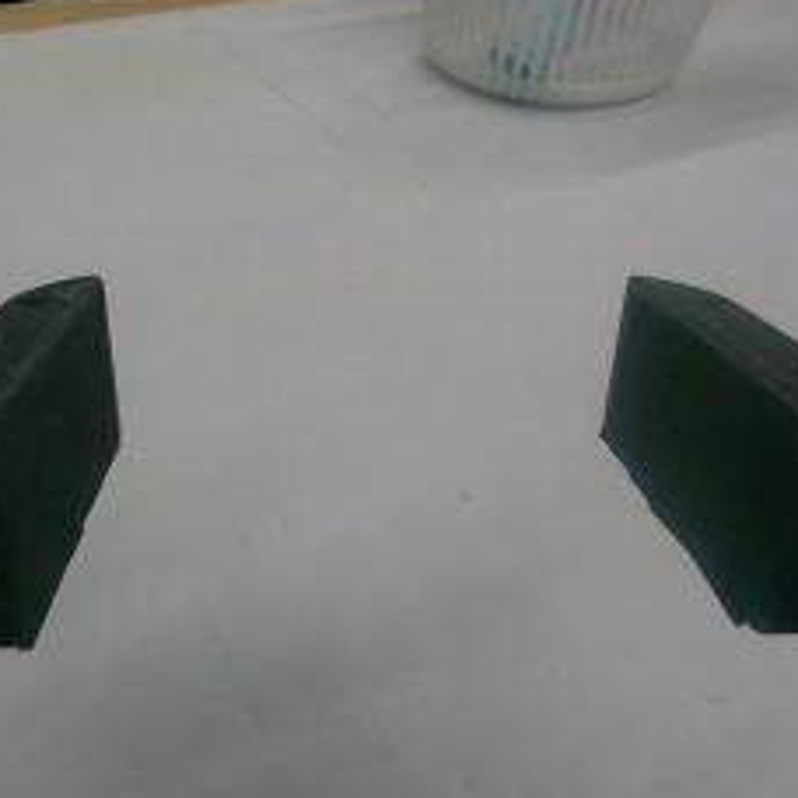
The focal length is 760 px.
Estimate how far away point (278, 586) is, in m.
0.157
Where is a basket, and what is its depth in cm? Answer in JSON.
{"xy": [579, 26], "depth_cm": 30.1}
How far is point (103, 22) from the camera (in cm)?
37.8
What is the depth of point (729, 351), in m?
0.088
